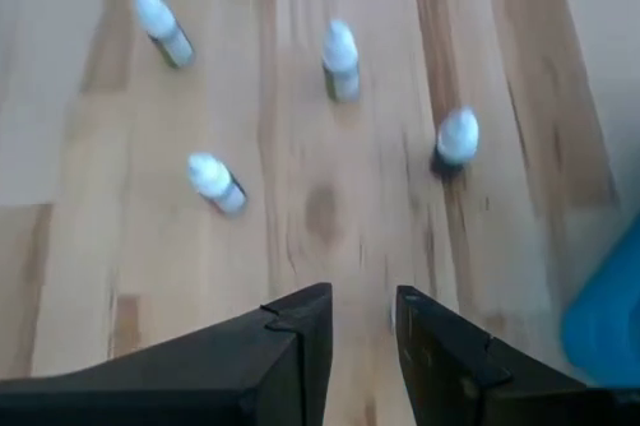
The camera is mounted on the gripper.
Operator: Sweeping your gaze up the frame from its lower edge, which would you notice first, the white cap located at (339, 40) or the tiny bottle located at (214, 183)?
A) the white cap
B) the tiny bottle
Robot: B) the tiny bottle
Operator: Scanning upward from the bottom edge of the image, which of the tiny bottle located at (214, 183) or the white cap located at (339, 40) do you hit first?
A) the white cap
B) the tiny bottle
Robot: B) the tiny bottle
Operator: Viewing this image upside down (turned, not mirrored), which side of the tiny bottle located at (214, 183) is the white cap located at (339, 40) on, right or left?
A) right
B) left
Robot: B) left
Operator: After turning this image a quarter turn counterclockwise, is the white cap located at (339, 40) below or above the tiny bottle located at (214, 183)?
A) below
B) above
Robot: B) above
